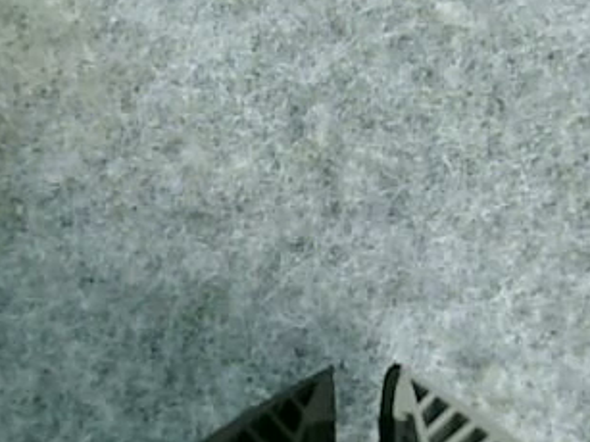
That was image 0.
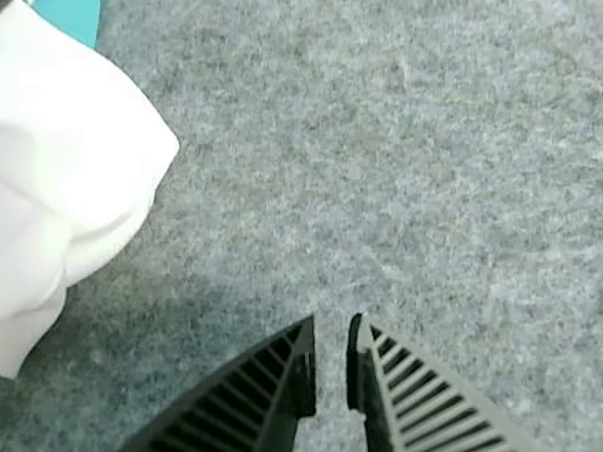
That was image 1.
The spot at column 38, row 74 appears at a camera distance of 5.2in.
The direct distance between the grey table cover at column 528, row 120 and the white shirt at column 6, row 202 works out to 5.2in.
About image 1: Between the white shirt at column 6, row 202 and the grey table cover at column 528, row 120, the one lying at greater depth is the grey table cover.
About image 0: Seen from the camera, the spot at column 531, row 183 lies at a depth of 5.6in.
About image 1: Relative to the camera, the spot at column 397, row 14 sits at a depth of 7.1in.
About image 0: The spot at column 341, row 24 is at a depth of 5.8in.
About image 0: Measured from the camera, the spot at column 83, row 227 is 5.8in away.
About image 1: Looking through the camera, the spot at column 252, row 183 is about 6.6in away.
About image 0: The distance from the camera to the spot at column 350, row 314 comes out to 5.6in.
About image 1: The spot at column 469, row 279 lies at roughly 6.2in from the camera.
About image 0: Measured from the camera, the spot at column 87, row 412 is 5.6in away.
